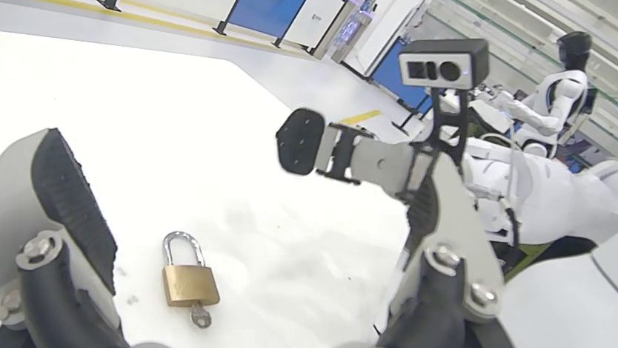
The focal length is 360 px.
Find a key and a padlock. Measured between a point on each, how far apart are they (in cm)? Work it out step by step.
Key: pixel (198, 316), depth ≈ 29.1 cm
Padlock: pixel (190, 280), depth ≈ 30.8 cm
Difference across the image ≈ 2.5 cm
Depth difference = 30.8 - 29.1 = 1.7 cm
Straight-line distance = sqrt(difference across the image^2 + depth difference^2) = sqrt(2.5^2 + 1.7^2) = 3.0 cm
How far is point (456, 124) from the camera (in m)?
0.317
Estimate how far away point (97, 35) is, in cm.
207.5
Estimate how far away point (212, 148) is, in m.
0.527
